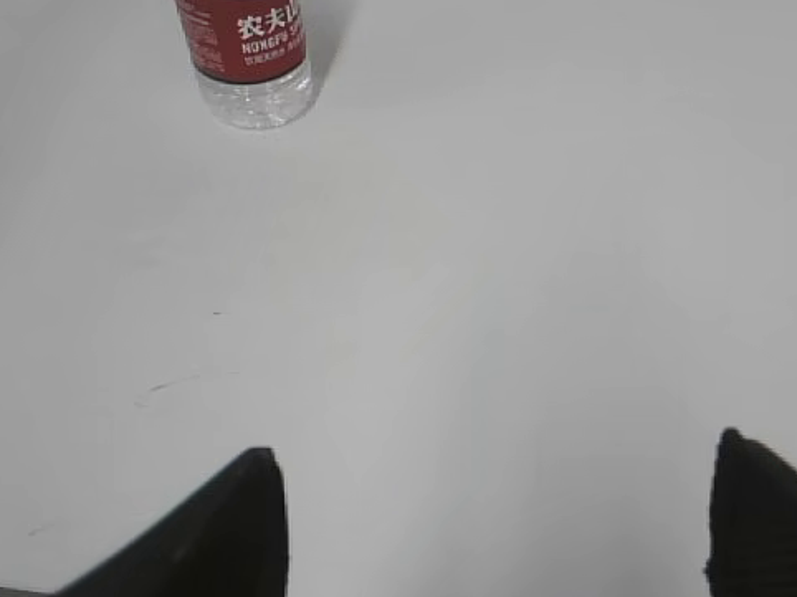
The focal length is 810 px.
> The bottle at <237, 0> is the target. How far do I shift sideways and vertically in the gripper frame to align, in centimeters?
left by 12 / up by 5
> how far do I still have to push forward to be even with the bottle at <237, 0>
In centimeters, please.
33
